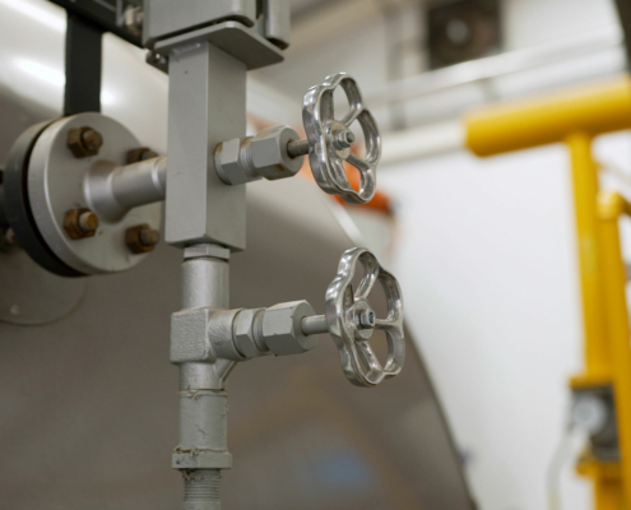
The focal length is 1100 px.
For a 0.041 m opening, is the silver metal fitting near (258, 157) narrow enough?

yep

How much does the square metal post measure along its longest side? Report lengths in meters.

Somewhere around 0.135 m.

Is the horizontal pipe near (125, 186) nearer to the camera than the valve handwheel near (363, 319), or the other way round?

Closer: the valve handwheel

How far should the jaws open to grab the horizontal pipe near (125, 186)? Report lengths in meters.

Maybe 0.032 m.

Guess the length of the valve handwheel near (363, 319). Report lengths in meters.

Around 0.088 m long.

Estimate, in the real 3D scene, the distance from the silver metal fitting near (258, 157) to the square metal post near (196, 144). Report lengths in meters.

Around 0.045 m.

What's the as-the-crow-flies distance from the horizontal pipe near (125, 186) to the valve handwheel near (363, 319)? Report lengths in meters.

Roughly 0.223 m in a straight line.

